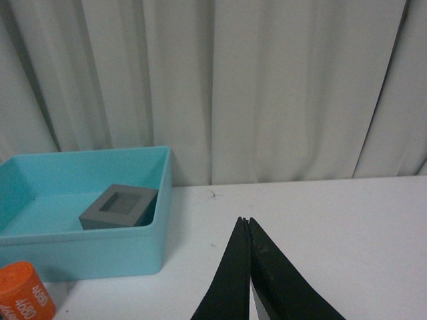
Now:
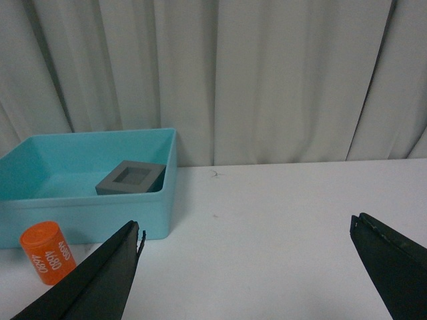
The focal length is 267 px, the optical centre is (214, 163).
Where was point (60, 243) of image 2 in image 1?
[34, 288]
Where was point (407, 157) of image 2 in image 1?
[417, 173]
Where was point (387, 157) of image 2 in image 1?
[397, 174]
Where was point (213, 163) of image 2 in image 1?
[210, 182]
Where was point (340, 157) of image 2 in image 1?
[347, 173]
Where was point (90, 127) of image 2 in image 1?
[77, 146]
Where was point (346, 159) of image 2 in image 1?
[353, 176]
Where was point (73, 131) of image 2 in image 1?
[58, 148]
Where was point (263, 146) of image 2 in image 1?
[264, 163]
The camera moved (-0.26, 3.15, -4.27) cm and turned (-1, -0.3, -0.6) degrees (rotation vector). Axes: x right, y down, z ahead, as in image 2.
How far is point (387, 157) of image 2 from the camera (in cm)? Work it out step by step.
In image 1: (397, 174)
Lens distortion: small
Corrected for the turn = (397, 174) rotated by (1, 0.3, 0.6) degrees = (399, 171)
Parallax in y = 171 - 157 = 14 px
Pixels from centre = 171 - 163 = 8 px
Depth = (focal length × move down - pixels from centre × move ahead) / parallax = (267 × 3.15 - 8 × (-4.27)) / 14 = (841.05 - (-34.16)) / 14 = 875.21 / 14 = 62.5 cm
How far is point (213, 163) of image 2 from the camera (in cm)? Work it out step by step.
In image 1: (210, 182)
Lens distortion: small
Corrected for the turn = (210, 182) rotated by (1, 0.3, 0.6) degrees = (211, 177)
Parallax in y = 177 - 163 = 14 px
Pixels from centre = 177 - 163 = 14 px
Depth = (focal length × move down - pixels from centre × move ahead) / parallax = (267 × 3.15 - 14 × (-4.27)) / 14 = (841.05 - (-59.78)) / 14 = 900.83 / 14 = 64.3 cm
